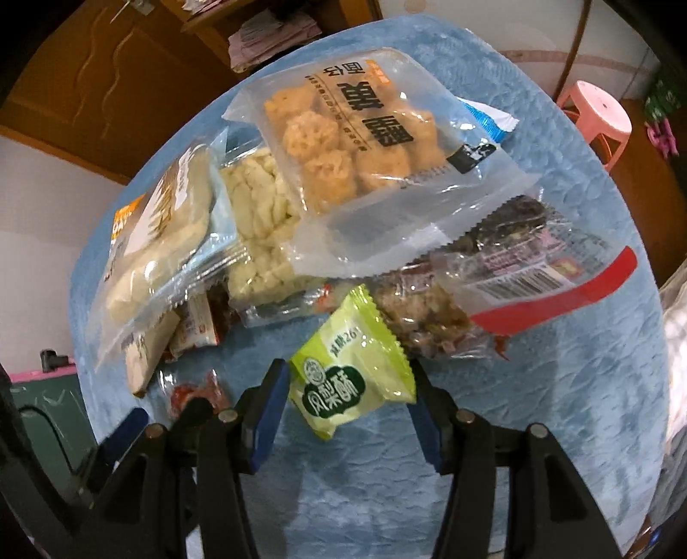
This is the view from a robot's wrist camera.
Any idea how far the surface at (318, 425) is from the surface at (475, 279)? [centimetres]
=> 9.4 centimetres.
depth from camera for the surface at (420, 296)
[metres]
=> 0.094 metres.
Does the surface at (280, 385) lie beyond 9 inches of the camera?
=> No.
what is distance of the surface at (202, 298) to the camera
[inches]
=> 5.2 inches.
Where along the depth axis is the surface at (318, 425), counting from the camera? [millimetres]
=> 114 millimetres.
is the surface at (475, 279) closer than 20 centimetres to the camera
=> Yes.
